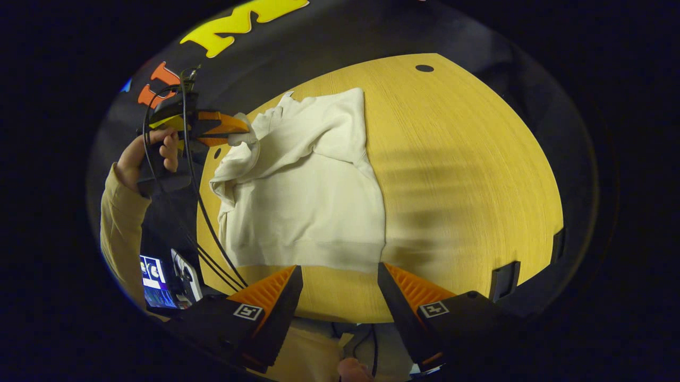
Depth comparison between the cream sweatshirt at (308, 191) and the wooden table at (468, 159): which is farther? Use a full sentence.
Out of the cream sweatshirt at (308, 191) and the wooden table at (468, 159), the one further from the camera is the cream sweatshirt.
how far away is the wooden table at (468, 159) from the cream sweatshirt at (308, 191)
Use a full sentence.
Measured point to point, the cream sweatshirt at (308, 191) and the wooden table at (468, 159) are 0.303 meters apart.
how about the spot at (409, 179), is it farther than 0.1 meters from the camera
Yes.
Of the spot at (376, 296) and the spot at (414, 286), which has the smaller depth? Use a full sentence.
Of the spot at (376, 296) and the spot at (414, 286), nearest the camera position is the spot at (414, 286).
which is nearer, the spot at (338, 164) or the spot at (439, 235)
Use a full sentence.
Checking the spot at (338, 164) against the spot at (439, 235), the one with less depth is the spot at (439, 235).
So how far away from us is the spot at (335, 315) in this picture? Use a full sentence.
Measured from the camera, the spot at (335, 315) is 0.245 meters away.
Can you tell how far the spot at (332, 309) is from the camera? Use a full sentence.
The spot at (332, 309) lies at roughly 0.251 meters from the camera.
